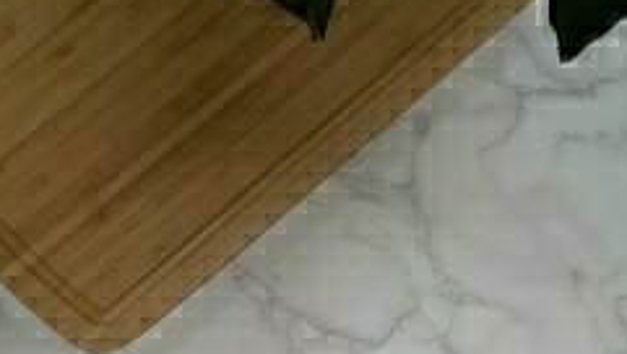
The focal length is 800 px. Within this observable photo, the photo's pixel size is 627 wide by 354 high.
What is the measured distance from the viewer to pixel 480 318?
460mm

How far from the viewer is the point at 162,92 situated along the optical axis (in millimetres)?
451

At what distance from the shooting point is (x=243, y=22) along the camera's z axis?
45.3 cm

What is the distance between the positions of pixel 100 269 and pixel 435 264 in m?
0.190

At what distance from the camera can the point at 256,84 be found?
1.481 feet

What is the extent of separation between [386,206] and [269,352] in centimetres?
10.8

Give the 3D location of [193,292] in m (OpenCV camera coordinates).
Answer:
(-0.069, 0.067, 0.463)

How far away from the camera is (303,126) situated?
0.451m

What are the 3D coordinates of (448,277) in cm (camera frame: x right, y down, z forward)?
(7.7, 5.7, 46.2)

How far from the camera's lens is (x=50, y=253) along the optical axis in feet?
1.462

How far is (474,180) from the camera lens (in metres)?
0.467

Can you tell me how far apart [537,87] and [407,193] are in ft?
0.321

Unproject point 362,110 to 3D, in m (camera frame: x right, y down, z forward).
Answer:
(0.028, -0.037, 0.452)

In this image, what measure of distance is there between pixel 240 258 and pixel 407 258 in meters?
0.096

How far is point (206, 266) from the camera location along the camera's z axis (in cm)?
44.8

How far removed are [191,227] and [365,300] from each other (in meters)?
0.108

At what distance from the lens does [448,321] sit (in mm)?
460

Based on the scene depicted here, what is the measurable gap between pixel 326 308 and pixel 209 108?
5.22 inches
